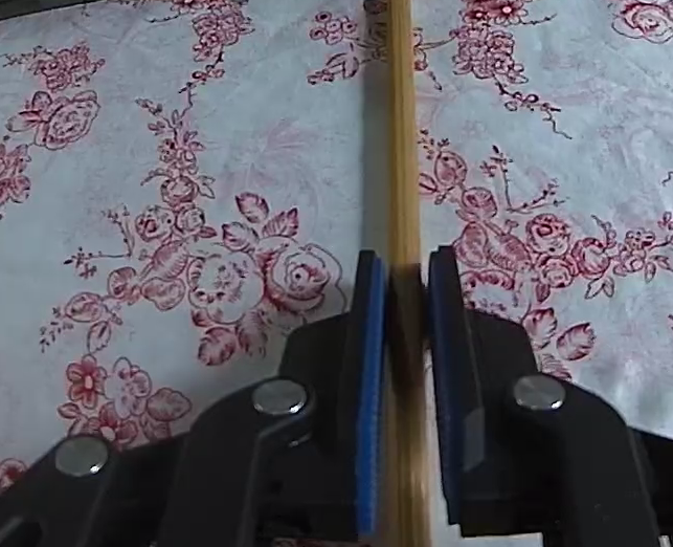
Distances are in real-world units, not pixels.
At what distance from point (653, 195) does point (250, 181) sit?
0.094 m

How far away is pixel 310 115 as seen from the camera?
0.516 ft

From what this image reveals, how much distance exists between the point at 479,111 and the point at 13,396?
5.15 inches

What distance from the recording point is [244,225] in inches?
5.71

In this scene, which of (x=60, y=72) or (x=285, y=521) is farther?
(x=60, y=72)

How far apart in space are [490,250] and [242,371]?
5.8cm

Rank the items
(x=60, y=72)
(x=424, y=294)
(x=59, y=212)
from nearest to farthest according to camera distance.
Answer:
1. (x=424, y=294)
2. (x=59, y=212)
3. (x=60, y=72)

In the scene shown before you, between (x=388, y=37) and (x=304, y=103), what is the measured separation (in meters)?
0.030

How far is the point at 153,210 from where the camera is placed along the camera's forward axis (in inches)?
5.90

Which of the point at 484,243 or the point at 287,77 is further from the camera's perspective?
the point at 287,77

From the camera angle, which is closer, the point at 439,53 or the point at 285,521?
the point at 285,521

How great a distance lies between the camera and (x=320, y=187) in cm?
14.7

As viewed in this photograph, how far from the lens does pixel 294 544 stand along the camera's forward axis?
0.114 m

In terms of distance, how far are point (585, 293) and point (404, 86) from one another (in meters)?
0.067

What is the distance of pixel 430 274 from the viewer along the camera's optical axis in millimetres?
114

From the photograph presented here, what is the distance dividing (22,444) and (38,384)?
15mm

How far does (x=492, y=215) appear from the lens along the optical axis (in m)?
0.138

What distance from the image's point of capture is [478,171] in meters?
0.144

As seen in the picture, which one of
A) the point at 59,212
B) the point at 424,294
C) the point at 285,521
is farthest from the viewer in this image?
the point at 59,212

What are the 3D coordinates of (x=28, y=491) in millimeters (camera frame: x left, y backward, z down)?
(38, -71, 29)

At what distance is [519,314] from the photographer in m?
0.128

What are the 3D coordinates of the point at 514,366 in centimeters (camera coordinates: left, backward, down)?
(-2.6, -9.3, 1.4)

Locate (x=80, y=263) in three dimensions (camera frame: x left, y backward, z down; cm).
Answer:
(6.1, -14.6, 0.0)
